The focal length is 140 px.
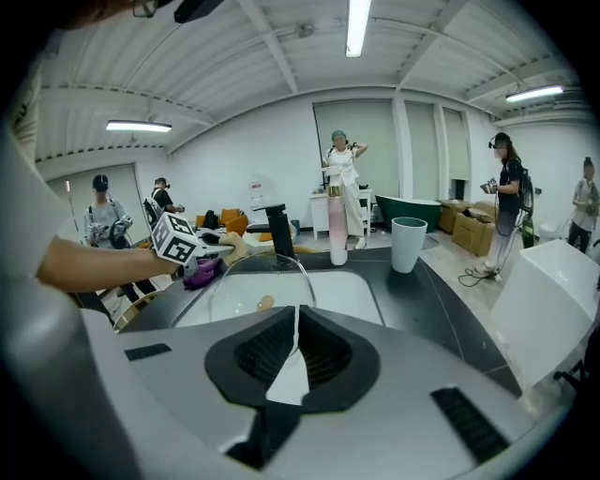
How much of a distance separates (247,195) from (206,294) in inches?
116.67

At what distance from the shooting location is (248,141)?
250.6cm

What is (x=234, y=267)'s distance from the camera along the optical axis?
1.436 feet

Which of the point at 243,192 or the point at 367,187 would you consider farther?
the point at 243,192

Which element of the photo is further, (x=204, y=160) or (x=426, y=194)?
(x=204, y=160)

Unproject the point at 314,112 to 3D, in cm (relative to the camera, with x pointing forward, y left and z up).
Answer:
(218.1, -25.7, 239.2)

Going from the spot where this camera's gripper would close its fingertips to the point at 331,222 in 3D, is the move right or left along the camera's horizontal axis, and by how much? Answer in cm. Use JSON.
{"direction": "right", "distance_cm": 8.5}

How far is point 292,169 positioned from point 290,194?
50.3 cm

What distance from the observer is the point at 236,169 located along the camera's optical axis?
275.9 centimetres

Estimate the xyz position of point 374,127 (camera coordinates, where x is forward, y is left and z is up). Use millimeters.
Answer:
(2133, -1414, 2142)

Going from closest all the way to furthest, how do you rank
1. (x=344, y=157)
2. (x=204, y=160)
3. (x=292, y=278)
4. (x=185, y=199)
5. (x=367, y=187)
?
(x=292, y=278), (x=344, y=157), (x=367, y=187), (x=204, y=160), (x=185, y=199)

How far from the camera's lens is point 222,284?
38.7 centimetres

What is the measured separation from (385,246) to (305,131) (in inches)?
96.99

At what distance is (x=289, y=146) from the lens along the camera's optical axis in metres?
2.454

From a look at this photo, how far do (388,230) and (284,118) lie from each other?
291.4 cm

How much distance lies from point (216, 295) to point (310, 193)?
8.626ft

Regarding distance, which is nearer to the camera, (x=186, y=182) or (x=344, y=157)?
(x=344, y=157)

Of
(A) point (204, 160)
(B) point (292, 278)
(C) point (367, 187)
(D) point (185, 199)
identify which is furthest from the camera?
(D) point (185, 199)

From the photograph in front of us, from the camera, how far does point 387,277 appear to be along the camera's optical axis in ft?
0.982

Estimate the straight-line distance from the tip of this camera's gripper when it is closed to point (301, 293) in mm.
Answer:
242

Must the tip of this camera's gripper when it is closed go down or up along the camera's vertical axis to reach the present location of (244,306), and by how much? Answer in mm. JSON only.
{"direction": "down", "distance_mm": 116}

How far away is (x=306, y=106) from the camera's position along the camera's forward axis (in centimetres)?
210.0

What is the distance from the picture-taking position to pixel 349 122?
7.181 ft

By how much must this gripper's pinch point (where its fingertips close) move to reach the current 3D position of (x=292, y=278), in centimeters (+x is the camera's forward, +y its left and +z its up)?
(27.6, 1.8, -6.0)

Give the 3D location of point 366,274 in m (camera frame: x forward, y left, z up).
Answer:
(0.330, -0.162, -0.090)

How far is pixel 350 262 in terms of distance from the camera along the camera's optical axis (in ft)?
1.284

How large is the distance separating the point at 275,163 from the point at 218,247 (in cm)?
275.8
